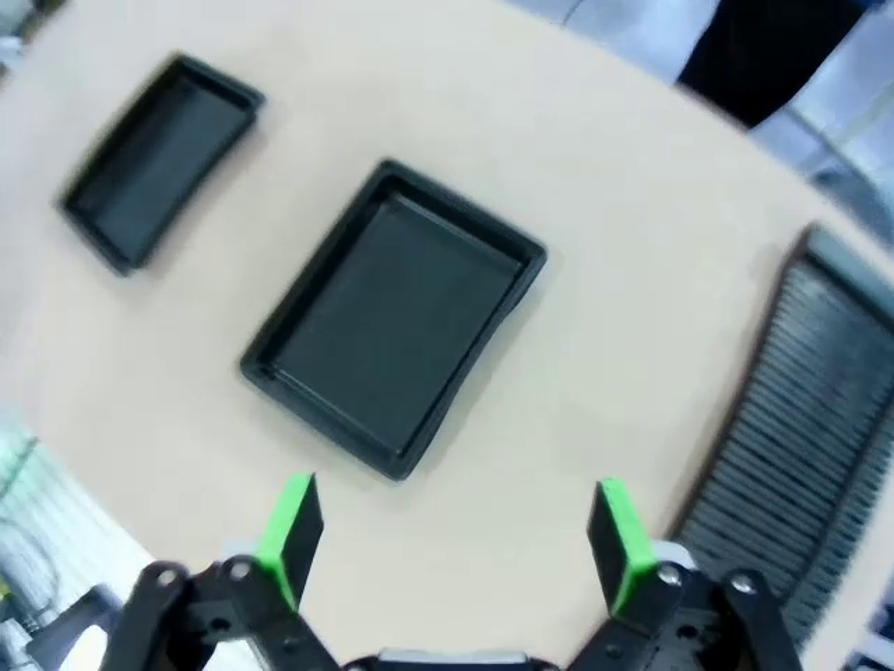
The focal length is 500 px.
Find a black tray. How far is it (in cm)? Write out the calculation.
Location: (370, 343)
Endpoints: (318, 428), (463, 200)
Span in pixels = sqrt((463 - 318)**2 + (428 - 200)**2) = 270 px
True span ~ 18.5 cm
Depth = focal length * true span / span in pixels = 500 * 18.5 / 270 = 34.3 cm
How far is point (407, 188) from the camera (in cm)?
35.3
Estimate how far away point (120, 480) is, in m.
0.345
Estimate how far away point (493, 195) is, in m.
0.367
